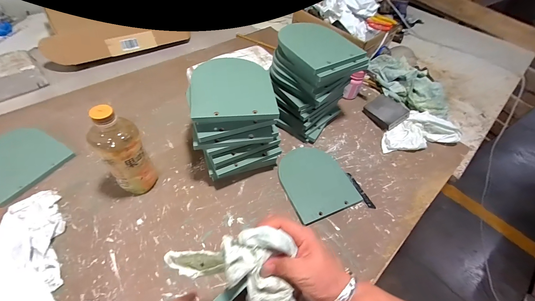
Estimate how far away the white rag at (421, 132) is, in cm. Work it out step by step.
Edge pixels: (381, 139), (460, 131)
Real size ~ 21.0 cm
Size in the image = sqrt((460 - 381)**2 + (139 - 131)**2) = 79 px
Focal length ~ 230 px
Distance from the camera = focal length * real size / size in the image = 230 * 21.0 / 79 = 61.1 cm
